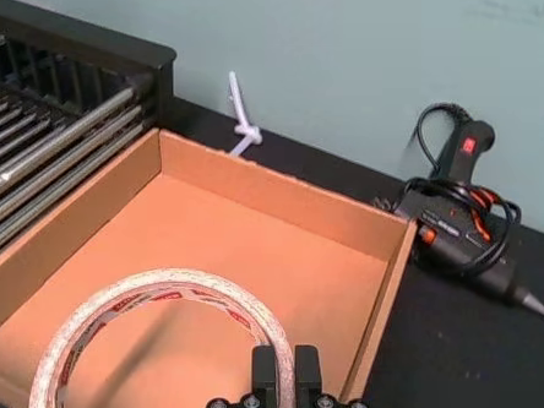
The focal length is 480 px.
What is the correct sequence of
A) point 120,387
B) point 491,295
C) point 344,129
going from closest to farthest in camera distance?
point 120,387 < point 491,295 < point 344,129

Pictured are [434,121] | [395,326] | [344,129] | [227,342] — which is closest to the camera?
[227,342]

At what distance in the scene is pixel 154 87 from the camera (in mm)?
343

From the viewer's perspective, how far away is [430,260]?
1.059 feet

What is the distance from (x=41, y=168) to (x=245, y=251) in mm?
139

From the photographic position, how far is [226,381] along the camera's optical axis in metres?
0.26

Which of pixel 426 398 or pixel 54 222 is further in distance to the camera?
pixel 54 222

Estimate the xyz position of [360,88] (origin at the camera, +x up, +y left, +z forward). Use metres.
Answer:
(0.092, -0.071, 0.389)

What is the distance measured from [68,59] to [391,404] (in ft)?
1.10

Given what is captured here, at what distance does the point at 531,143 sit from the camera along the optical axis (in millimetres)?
355

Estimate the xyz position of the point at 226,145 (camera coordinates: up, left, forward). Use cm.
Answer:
(5.1, 4.0, 42.2)

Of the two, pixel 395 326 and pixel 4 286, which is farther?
pixel 395 326

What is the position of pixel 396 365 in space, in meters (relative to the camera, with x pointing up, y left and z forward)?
(-0.093, -0.072, 0.277)

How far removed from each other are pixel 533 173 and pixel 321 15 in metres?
0.20

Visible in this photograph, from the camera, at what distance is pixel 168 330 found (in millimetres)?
278

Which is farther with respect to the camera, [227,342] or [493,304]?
[493,304]

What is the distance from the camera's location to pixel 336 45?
0.38 metres

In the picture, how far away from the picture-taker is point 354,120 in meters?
0.41

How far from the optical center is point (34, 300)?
284mm

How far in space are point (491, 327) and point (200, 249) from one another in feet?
0.64

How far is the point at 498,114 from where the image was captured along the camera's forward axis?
1.156 ft

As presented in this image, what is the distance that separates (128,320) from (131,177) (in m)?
0.11

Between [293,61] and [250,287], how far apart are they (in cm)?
19.9
